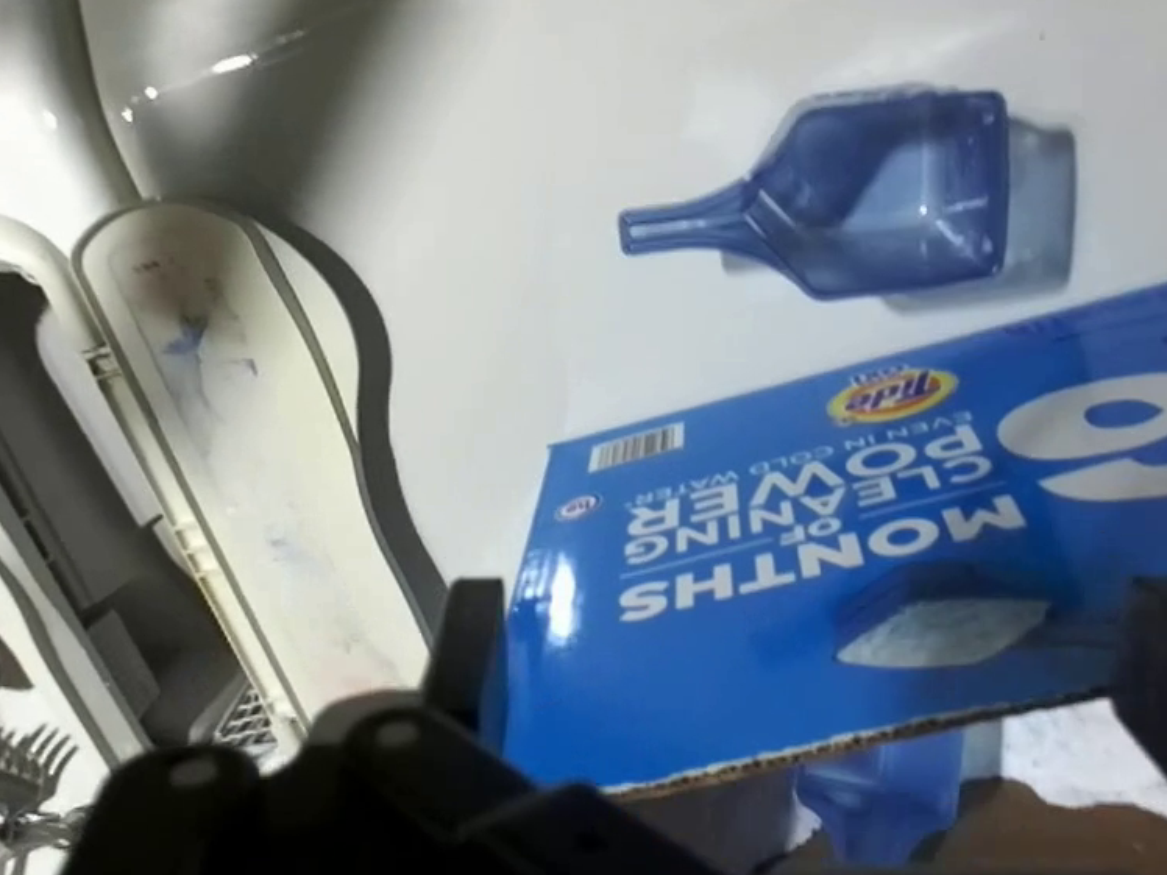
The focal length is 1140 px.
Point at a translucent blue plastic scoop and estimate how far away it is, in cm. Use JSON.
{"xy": [863, 208], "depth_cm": 45.0}
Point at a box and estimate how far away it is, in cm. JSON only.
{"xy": [841, 551], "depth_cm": 33.7}
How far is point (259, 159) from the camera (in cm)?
45.9
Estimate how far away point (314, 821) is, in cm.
11.1
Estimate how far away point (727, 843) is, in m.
0.442
